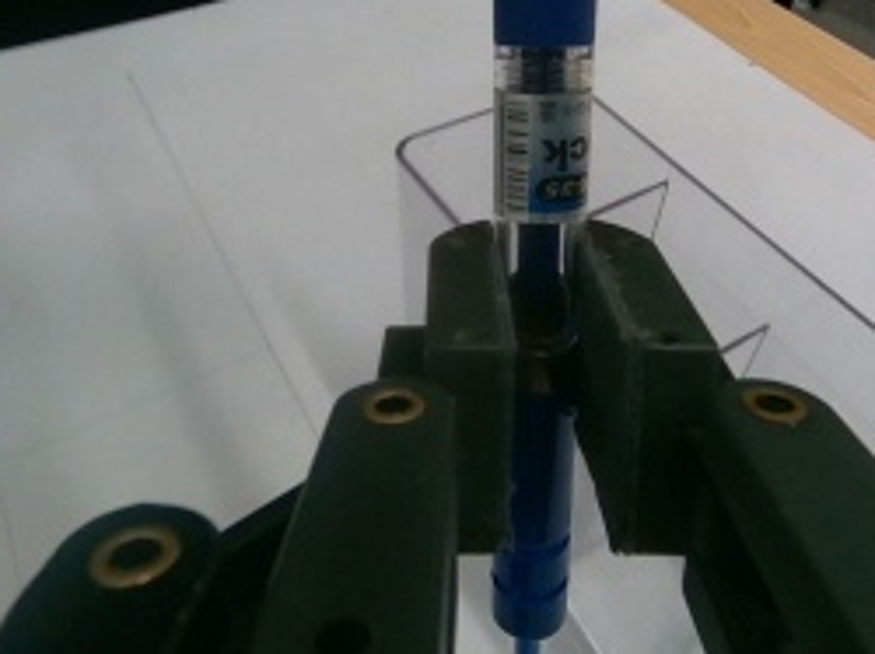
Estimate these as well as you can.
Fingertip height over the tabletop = 13.8 cm.
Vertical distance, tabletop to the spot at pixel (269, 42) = 0.0 cm.
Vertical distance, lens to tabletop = 22.4 cm.
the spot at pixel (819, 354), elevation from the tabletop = 8.4 cm.
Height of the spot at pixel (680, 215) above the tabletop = 8.9 cm.
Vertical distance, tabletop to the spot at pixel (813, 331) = 8.8 cm.
